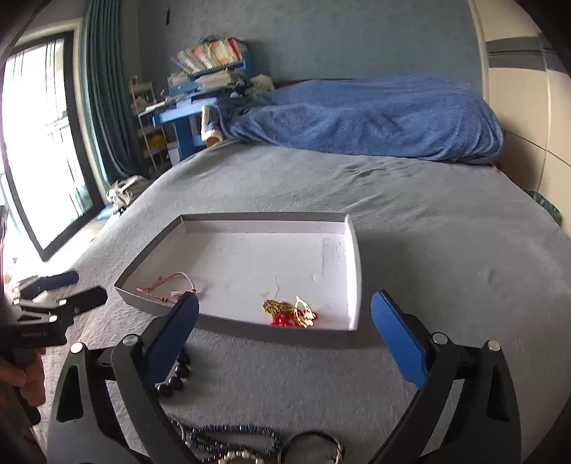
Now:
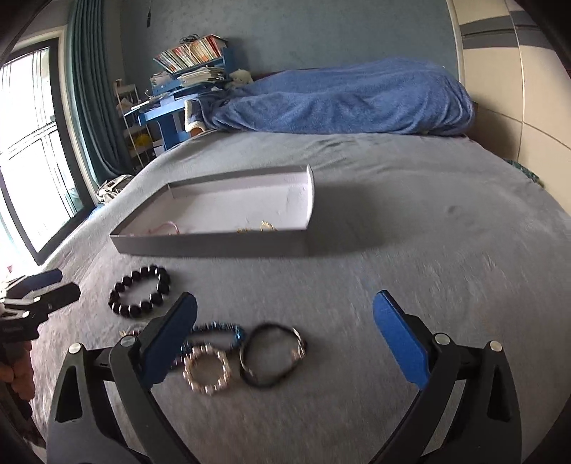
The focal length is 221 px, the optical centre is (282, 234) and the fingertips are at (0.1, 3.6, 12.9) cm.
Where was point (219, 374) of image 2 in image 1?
out of view
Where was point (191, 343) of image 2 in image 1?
[223, 443]
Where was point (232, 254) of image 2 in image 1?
[262, 339]
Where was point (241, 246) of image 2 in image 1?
[275, 335]
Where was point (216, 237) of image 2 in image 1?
[245, 325]
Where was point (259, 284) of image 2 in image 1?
[295, 380]
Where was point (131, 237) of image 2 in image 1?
[139, 296]
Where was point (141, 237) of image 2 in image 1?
[150, 301]
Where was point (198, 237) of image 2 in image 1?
[223, 321]
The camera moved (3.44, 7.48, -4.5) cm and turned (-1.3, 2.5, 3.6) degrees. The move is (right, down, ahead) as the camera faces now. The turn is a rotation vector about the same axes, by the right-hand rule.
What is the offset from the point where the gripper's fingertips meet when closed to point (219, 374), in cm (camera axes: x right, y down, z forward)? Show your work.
Same point in image 1: out of view, so can't triangulate
Estimated depth ≈ 13.5 cm
Right of the camera ≈ -4.7 cm
Down from the camera ≈ 10.5 cm
Offset = (right, down, depth) - fingertips = (-4.7, 10.5, 13.5) - (0.1, 3.6, 12.9) = (-4.8, 6.9, 0.6) cm
Between the fingers? no
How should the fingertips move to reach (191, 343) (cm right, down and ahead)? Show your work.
Same point in image 1: (223, 443)
Lens distortion: too large to triangulate
Estimated depth ≈ 15.4 cm
Right of the camera ≈ -7.5 cm
Down from the camera ≈ 9.0 cm
Offset = (right, down, depth) - fingertips = (-7.5, 9.0, 15.4) - (0.1, 3.6, 12.9) = (-7.6, 5.4, 2.5) cm
Between the fingers? no
